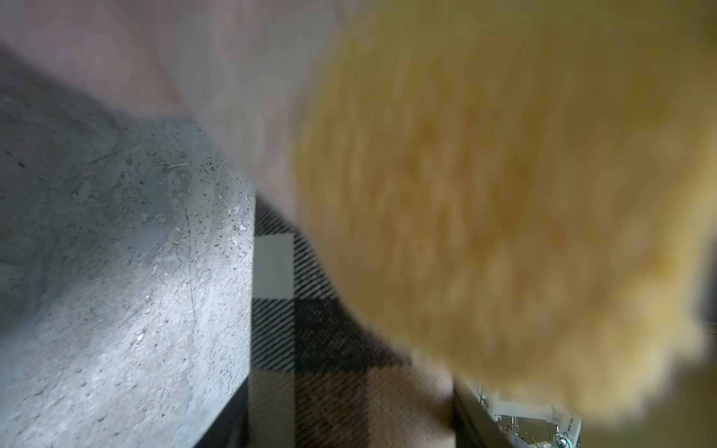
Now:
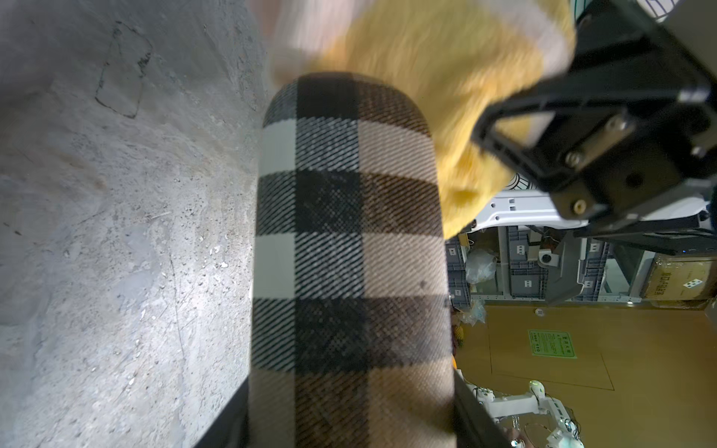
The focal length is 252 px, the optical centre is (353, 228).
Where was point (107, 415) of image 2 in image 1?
[114, 368]
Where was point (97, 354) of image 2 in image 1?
[105, 305]
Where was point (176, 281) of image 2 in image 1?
[191, 239]
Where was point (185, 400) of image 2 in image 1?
[194, 361]
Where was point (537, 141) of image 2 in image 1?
moved
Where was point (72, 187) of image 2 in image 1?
[82, 122]
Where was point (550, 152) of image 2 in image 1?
moved
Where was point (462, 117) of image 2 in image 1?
moved
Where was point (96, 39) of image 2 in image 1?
out of view
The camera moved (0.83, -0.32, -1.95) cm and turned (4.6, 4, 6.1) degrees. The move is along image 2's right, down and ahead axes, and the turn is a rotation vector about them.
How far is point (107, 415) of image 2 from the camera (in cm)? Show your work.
Same point in image 1: (114, 368)
Lens distortion: small, but non-square pixels can throw off triangulation
Depth by eye ≈ 12.9 cm
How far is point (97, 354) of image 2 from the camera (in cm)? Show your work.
Same point in image 1: (105, 305)
Lens distortion: small, but non-square pixels can throw off triangulation
Depth by eye ≈ 12.9 cm
